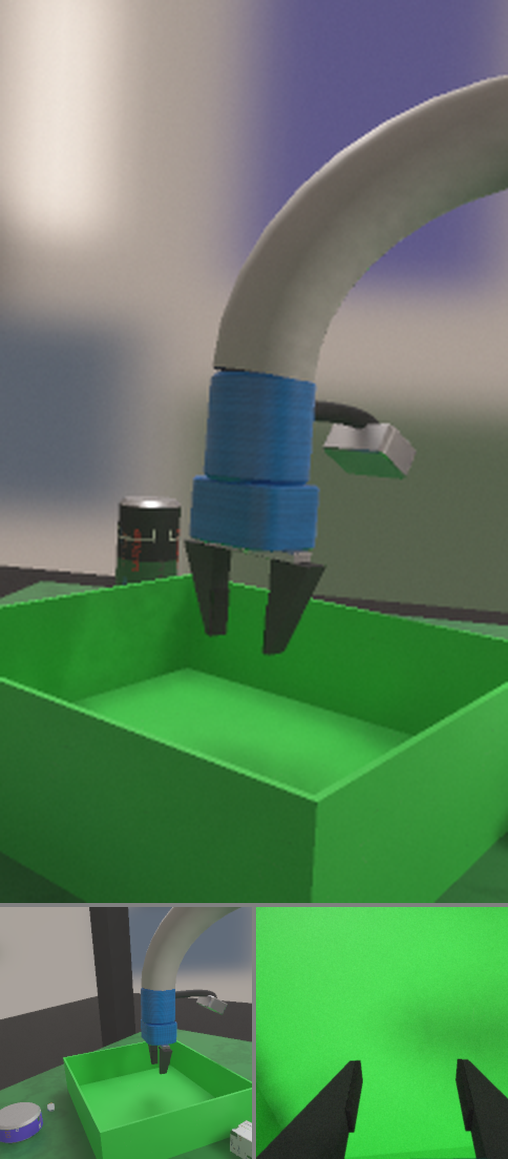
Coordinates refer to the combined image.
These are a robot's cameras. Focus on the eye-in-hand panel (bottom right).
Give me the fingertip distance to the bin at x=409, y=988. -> around 6.5 centimeters
